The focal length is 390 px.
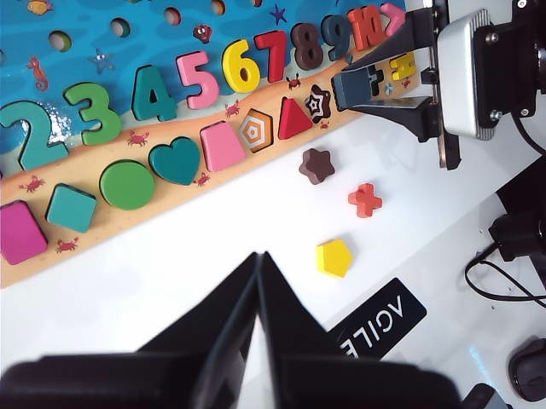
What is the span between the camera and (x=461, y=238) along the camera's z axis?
502 mm

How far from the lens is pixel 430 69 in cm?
30.5

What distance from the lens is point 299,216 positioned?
333 mm

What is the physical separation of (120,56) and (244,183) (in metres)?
0.124

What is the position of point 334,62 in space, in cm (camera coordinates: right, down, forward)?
(5.0, -13.0, 35.3)

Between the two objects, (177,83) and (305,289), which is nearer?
(177,83)

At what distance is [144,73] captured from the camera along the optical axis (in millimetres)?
249

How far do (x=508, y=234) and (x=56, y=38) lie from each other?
0.539 m

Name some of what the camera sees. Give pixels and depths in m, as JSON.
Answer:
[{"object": "yellow pentagon", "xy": [333, 256], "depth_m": 0.331}]

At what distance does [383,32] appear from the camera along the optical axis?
1.296 ft

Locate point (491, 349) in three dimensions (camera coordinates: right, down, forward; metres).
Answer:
(0.268, 0.183, 0.493)

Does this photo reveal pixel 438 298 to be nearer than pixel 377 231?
No

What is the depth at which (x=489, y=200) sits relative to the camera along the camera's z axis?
0.546 metres

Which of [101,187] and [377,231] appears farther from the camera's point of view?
[377,231]

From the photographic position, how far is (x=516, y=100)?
25.2 cm

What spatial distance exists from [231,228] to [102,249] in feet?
0.301

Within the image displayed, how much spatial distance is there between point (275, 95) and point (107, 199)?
0.506 ft

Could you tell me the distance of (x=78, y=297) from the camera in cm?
24.2
